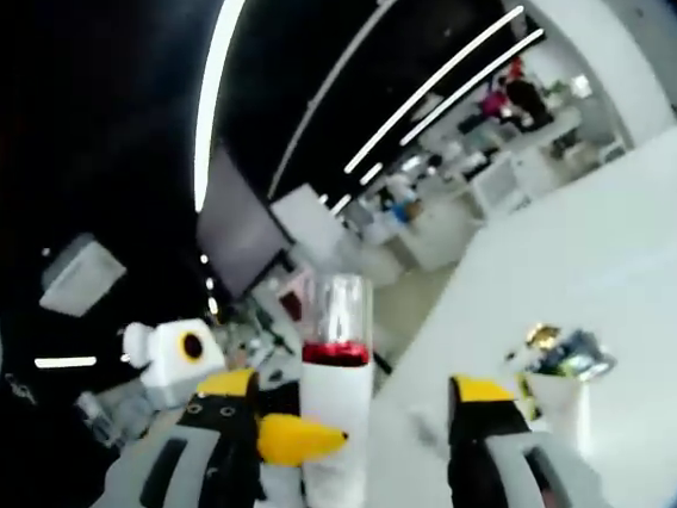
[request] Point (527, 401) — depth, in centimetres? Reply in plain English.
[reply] Seen from the camera, point (527, 401) lies at a depth of 25.5 centimetres.
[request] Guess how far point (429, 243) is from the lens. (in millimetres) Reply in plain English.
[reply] The range from the camera to point (429, 243) is 2750 millimetres.
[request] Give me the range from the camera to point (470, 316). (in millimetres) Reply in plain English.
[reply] The distance between the lens and point (470, 316) is 587 millimetres.
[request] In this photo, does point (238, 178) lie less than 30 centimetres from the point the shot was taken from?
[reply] no
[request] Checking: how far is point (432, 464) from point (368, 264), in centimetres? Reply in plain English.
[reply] The Euclidean distance from point (432, 464) to point (368, 264) measures 371.6 centimetres.
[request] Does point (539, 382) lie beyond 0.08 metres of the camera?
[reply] yes
